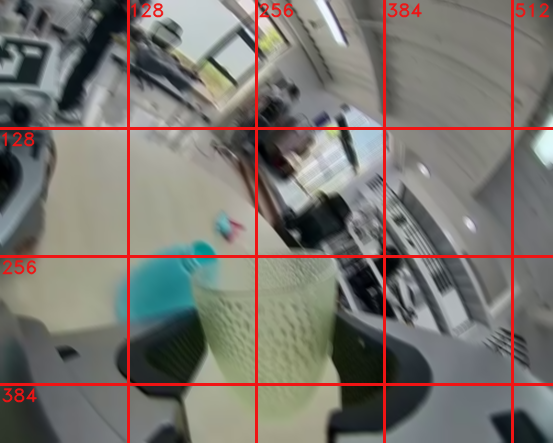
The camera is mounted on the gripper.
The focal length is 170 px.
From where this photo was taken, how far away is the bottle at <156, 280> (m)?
approximately 0.103 m

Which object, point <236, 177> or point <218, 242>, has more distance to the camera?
point <236, 177>

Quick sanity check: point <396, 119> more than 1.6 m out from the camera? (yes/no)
yes

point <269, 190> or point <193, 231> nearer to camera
point <193, 231>

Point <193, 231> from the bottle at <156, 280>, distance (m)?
approximately 0.197 m

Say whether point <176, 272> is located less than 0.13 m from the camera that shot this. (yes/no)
yes

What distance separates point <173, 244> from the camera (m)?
approximately 0.232 m

